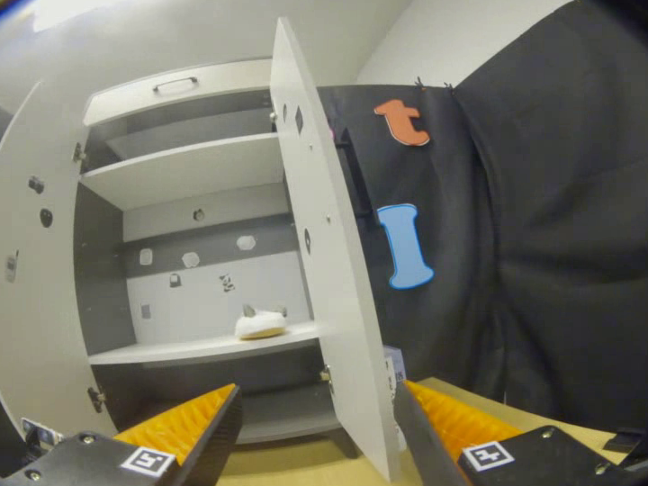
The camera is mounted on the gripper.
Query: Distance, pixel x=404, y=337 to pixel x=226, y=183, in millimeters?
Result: 784 mm.
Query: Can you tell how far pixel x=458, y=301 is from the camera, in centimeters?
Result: 91.4 cm.
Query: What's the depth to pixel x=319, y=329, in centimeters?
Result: 46.2 cm.
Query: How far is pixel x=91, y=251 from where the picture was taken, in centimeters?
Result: 51.6 cm.
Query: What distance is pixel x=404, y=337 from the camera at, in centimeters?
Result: 89.2 cm.
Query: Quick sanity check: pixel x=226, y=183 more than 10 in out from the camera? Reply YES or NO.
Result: YES.
